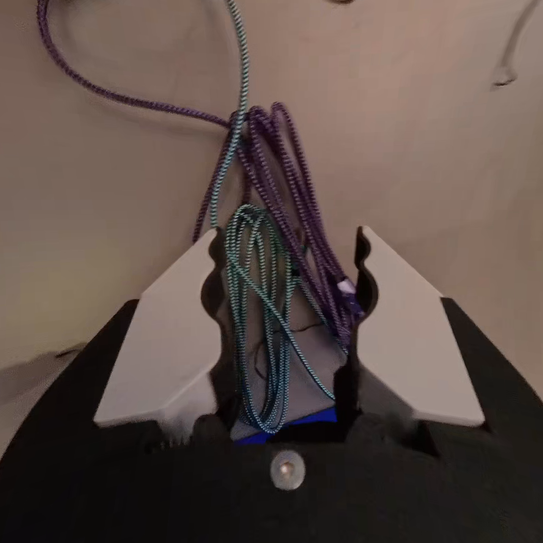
**Question:** From where the camera stands, is point (257, 173) or point (230, 344) closer?
a. point (230, 344)
b. point (257, 173)
**Answer:** b

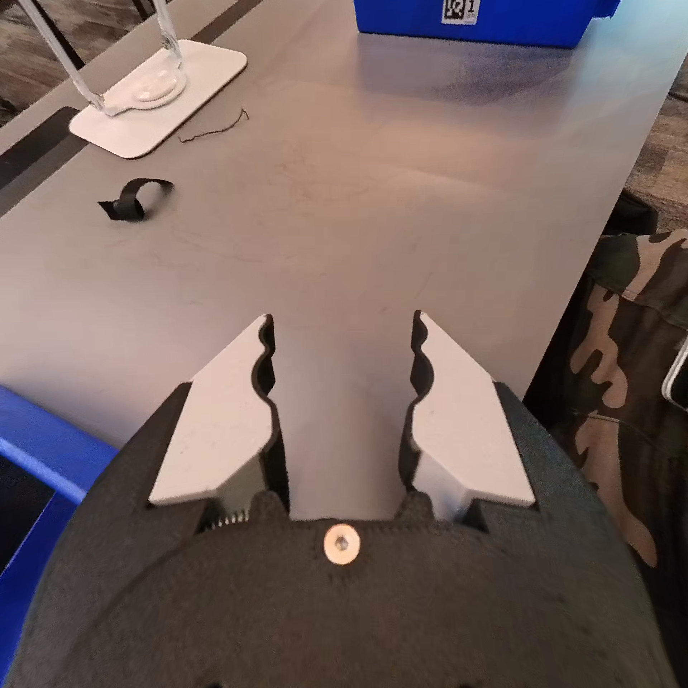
**Question:** From where the camera stands, is the grey tabletop at (335, 186) or point (2, 226) closer?
a. point (2, 226)
b. the grey tabletop at (335, 186)
**Answer:** b

